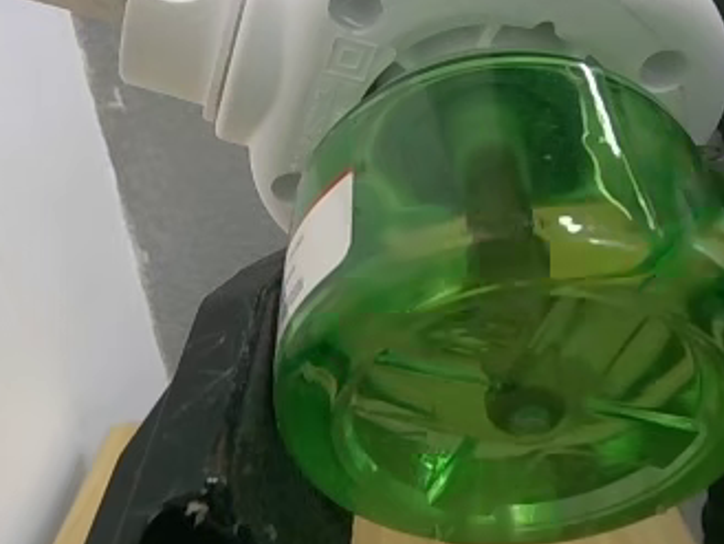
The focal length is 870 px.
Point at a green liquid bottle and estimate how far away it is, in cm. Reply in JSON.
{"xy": [529, 349], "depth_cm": 7.2}
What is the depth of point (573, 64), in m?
0.09
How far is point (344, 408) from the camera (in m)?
0.07
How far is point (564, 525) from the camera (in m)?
0.09
